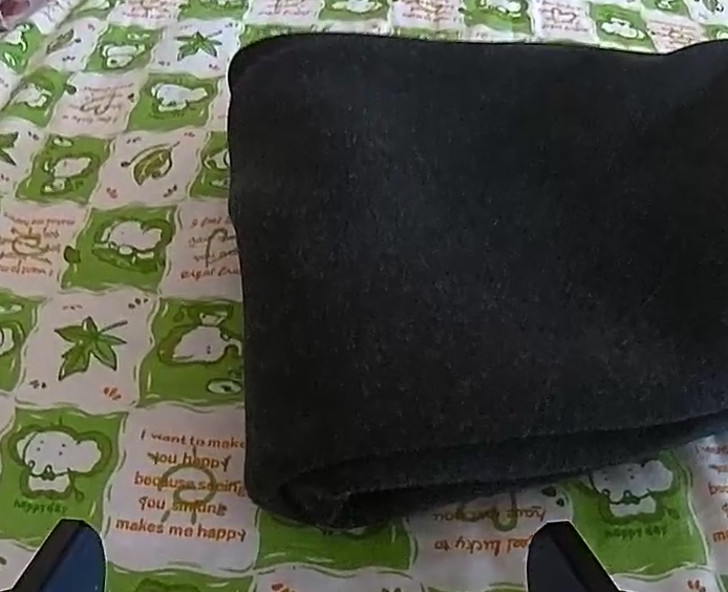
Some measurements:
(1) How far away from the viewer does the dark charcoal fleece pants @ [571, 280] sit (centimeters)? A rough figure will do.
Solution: Approx. 14 centimetres
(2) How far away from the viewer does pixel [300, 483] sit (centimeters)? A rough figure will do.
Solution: Approx. 12 centimetres
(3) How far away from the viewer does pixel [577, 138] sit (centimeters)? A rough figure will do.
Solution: Approx. 17 centimetres
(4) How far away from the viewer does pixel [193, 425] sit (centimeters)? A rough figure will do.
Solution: Approx. 18 centimetres
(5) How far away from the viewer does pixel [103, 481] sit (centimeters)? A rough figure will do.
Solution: Approx. 16 centimetres
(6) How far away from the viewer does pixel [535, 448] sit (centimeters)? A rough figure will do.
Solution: Approx. 13 centimetres
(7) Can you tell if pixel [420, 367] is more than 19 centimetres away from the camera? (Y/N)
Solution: N
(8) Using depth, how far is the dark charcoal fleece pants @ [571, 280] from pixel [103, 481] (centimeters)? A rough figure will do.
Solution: Approx. 13 centimetres
